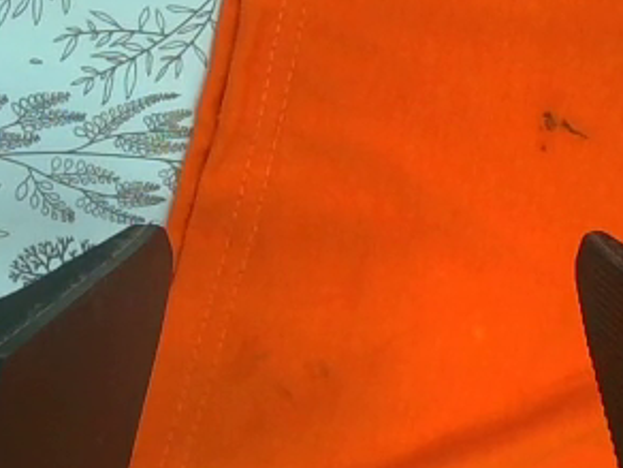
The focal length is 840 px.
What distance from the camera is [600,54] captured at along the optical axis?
0.238m

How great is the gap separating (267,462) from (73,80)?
0.387 feet

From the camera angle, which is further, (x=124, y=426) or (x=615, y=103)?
(x=615, y=103)

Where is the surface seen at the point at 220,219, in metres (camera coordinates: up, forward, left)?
(0.004, 0.232, 0.024)

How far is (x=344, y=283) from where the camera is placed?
0.239 m

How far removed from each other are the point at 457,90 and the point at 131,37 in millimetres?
92

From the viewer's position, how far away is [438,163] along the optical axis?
0.779 ft

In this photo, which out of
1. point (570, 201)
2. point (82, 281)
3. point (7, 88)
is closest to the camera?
point (82, 281)

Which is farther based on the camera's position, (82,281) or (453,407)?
(453,407)

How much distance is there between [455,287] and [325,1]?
9.0 centimetres

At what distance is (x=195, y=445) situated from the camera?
24.0 cm

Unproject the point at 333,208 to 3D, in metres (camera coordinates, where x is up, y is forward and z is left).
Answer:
(0.007, 0.236, -0.007)

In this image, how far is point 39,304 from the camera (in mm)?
109

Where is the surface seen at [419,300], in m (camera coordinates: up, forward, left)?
(-0.019, 0.242, -0.031)

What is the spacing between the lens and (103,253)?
0.432ft

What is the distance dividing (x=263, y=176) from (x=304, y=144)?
0.014 m

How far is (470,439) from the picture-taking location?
25.0 cm

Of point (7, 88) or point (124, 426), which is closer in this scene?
point (124, 426)

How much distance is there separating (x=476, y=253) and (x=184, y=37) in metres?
0.103

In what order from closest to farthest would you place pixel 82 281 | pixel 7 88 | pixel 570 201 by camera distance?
pixel 82 281 < pixel 7 88 < pixel 570 201

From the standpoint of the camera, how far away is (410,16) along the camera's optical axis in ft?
0.757

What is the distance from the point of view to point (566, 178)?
242 mm

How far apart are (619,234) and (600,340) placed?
0.124 m
